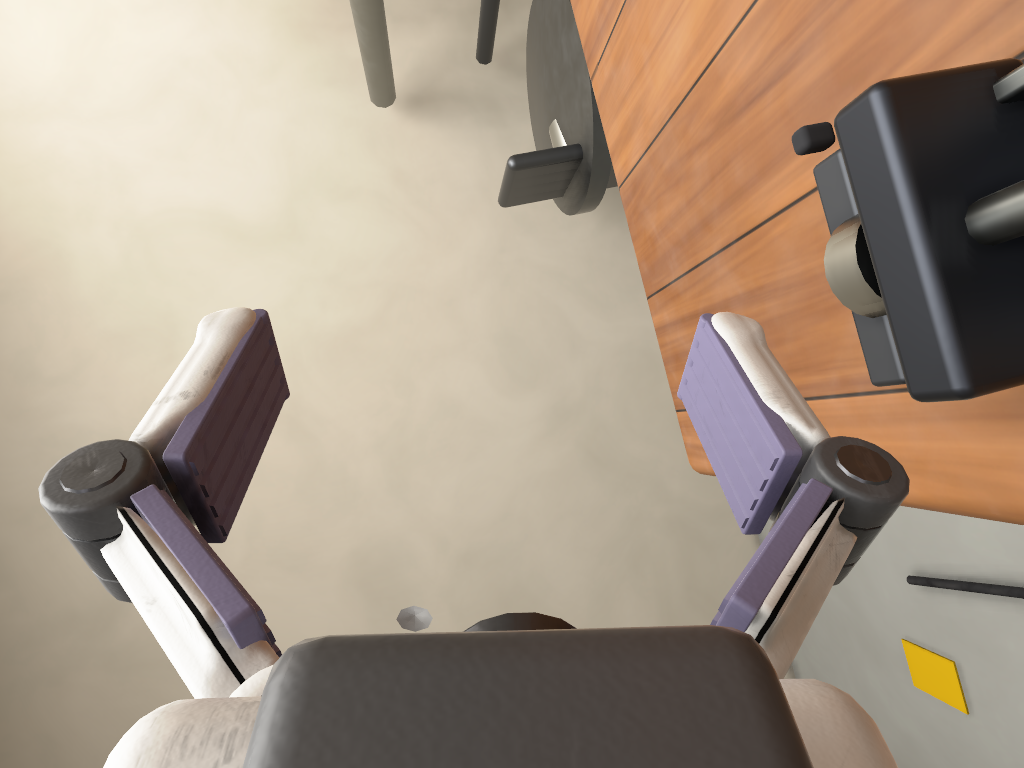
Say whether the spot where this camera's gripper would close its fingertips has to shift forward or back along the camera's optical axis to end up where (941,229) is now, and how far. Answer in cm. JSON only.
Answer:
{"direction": "forward", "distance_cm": 5.0}

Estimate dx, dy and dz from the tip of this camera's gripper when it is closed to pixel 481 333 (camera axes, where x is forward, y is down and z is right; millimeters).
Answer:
(1866, -169, -101)

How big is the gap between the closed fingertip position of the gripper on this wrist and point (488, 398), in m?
1.852

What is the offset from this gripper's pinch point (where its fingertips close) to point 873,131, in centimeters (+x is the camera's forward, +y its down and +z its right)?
(5.7, -7.7, 12.7)

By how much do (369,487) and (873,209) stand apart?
1858mm

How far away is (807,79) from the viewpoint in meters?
0.316

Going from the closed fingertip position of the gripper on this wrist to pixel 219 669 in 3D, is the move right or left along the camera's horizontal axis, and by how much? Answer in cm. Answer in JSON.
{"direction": "left", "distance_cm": 3.1}

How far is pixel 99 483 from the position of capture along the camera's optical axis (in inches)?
3.34

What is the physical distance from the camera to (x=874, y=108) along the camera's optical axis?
191 mm

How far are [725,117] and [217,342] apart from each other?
1.281 feet

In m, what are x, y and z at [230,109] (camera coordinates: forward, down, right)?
(1.960, -0.937, -0.961)

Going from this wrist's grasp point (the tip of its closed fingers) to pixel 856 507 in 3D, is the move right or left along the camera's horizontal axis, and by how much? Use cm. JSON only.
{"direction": "right", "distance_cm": 6.1}

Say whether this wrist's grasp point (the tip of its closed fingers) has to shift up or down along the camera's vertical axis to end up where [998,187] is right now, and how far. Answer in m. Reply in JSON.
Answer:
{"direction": "up", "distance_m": 0.058}

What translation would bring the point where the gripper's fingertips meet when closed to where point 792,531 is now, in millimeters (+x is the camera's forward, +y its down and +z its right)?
(-51, 29, 47)

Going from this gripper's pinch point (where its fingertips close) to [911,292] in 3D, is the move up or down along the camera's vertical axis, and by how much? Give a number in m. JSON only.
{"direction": "up", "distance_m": 0.023}

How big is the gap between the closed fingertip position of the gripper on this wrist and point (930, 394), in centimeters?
16.0

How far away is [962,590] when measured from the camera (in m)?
1.221

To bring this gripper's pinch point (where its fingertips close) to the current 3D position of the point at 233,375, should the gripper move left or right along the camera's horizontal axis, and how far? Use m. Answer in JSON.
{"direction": "left", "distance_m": 0.047}

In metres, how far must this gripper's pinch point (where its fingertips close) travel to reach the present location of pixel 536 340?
1.896

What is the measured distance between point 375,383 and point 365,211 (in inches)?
23.58
